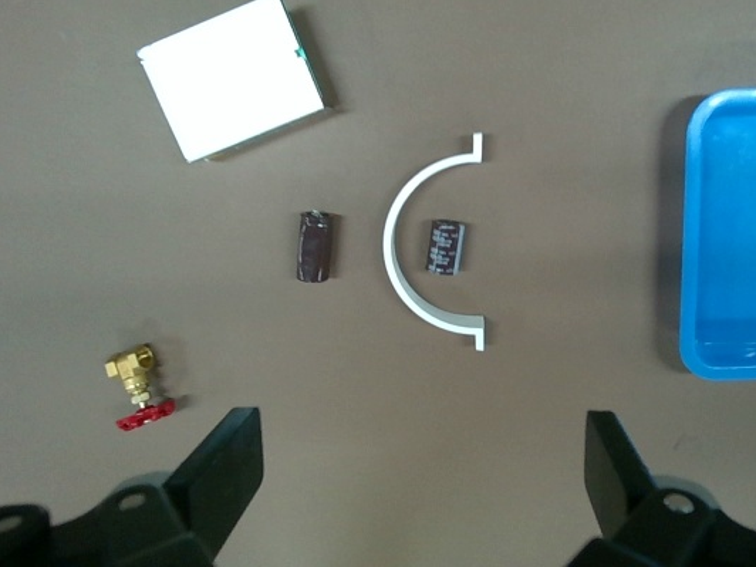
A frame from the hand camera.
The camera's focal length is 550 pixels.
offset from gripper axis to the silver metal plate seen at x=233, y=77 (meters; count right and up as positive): [-0.177, 0.165]
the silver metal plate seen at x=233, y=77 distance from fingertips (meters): 0.391
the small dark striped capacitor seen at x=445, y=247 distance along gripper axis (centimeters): 33.1
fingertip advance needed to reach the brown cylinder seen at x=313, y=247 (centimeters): 33.5
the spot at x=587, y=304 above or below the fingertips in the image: above
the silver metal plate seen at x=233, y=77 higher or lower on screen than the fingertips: higher
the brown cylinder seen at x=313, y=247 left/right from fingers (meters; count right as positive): -0.121
